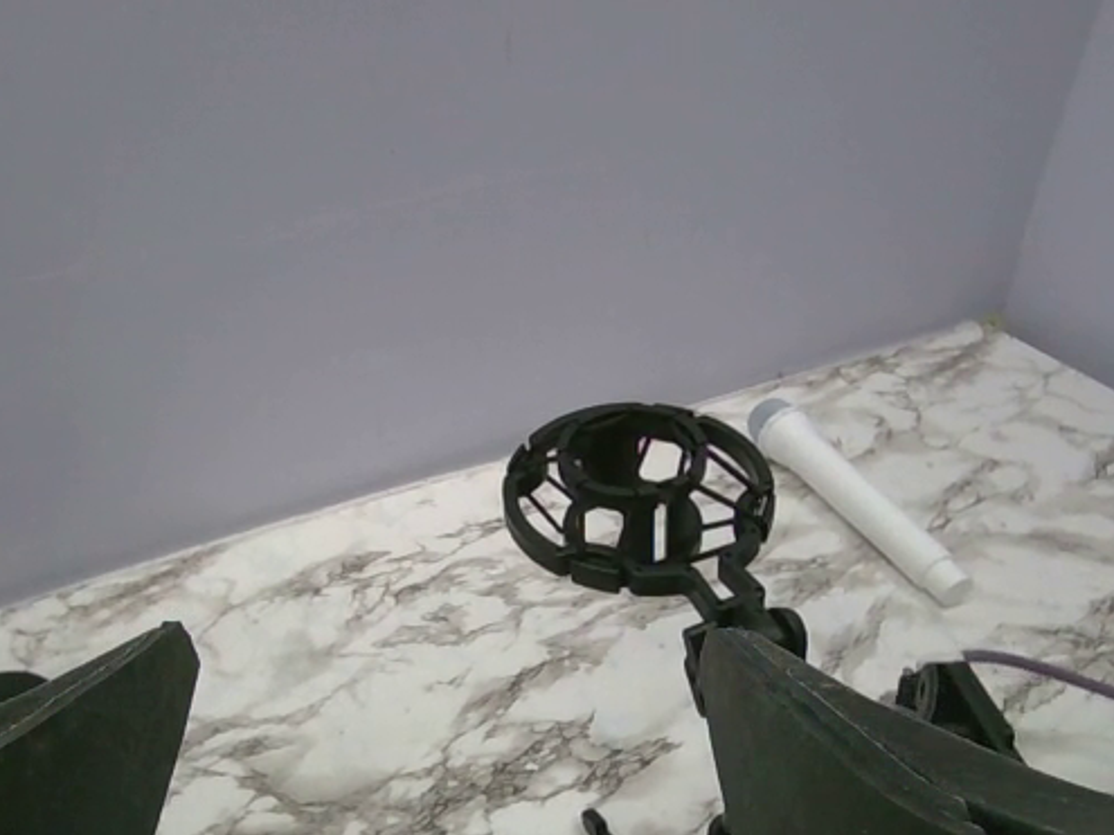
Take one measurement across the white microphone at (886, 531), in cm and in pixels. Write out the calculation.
True size ~ 22.7 cm
Edges: (756, 406), (959, 601)
Apparent size = sqrt((959 - 756)**2 + (601 - 406)**2) = 281 px
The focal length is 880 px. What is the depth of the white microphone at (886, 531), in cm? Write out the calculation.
Distance = focal length * true size / apparent size = 880 * 22.7 / 281 = 71.1 cm
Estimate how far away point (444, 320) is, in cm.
69.5
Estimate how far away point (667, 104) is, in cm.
65.8
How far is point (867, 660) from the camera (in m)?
0.578
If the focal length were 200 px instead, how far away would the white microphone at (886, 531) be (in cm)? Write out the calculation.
Distance = focal length * true size / apparent size = 200 * 22.7 / 281 = 16.2 cm
